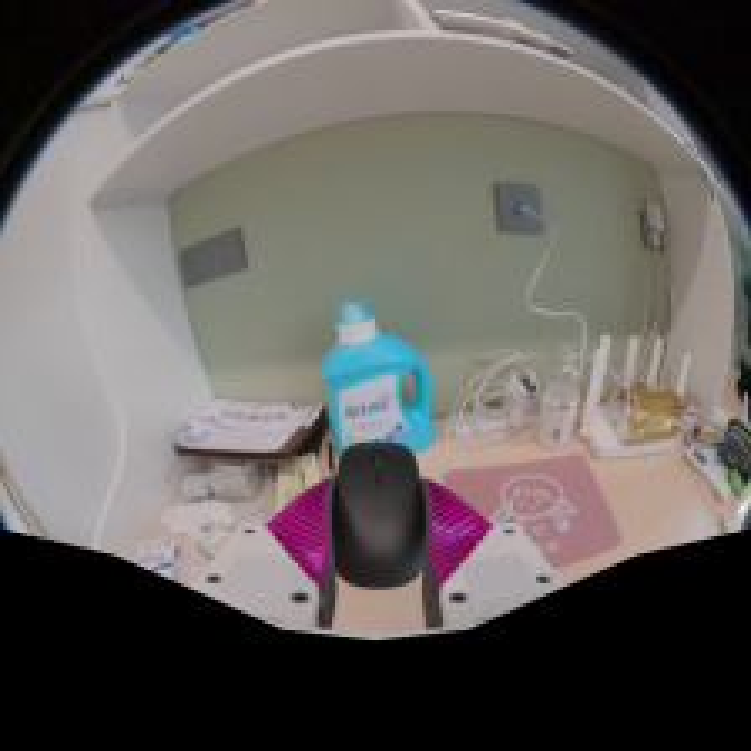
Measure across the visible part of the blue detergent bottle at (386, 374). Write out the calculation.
Physical size: about 16.4 cm
Edges: (327, 379), (427, 372)
Size in pixels = sqrt((427 - 327)^2 + (379 - 372)^2) = 100 px
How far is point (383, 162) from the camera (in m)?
0.402
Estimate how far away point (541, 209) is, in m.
0.396
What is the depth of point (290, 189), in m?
0.435
